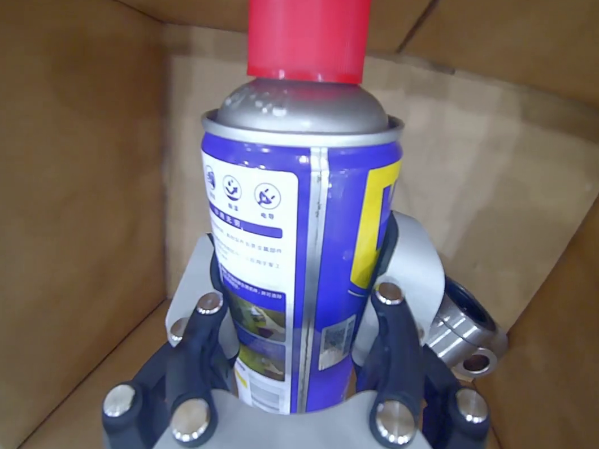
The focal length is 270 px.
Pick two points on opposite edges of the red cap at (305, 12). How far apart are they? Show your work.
Real size ≈ 3.1 cm
Edges: (250, 9), (368, 17)
Size in pixels = √((368 - 250)² + (17 - 9)²) = 118 px
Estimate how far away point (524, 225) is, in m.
0.168
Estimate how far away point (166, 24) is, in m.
0.155
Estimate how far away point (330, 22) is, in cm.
6.3
